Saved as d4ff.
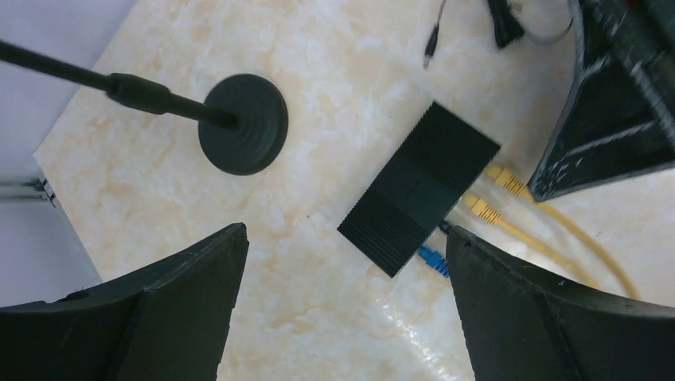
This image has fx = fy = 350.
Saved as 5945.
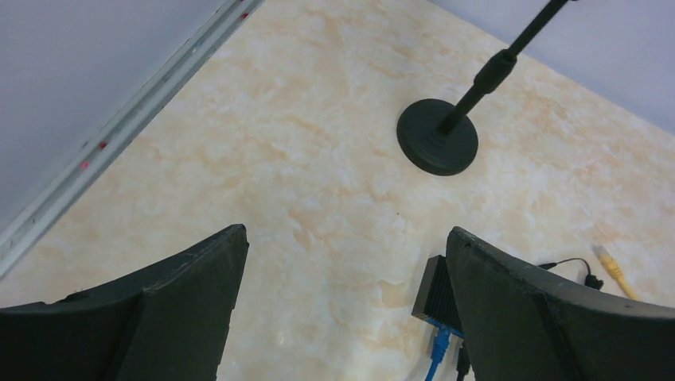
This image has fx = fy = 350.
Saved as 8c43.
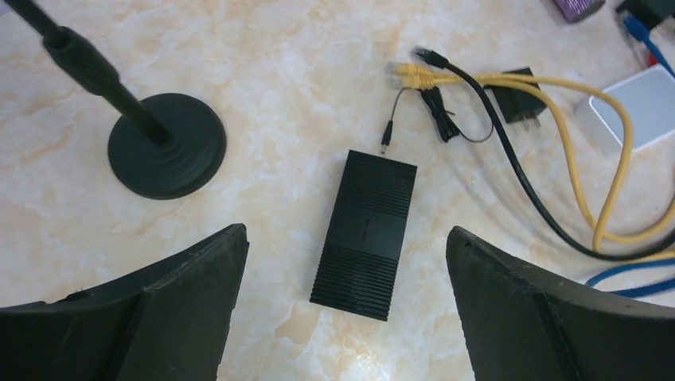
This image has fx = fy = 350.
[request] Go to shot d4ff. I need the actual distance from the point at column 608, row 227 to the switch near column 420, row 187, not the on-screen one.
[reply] About 14.3 centimeters.
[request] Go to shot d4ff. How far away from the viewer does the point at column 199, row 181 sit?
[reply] Around 40.0 centimeters.
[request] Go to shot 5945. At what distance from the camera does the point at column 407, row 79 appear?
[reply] 48.4 centimeters or so.
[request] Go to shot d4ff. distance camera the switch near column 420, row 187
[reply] It's about 28.2 centimeters away.
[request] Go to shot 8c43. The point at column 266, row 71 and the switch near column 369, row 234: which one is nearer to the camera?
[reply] The switch near column 369, row 234 is nearer.
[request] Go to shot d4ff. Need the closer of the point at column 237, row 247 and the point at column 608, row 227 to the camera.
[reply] The point at column 237, row 247, by the look of it.
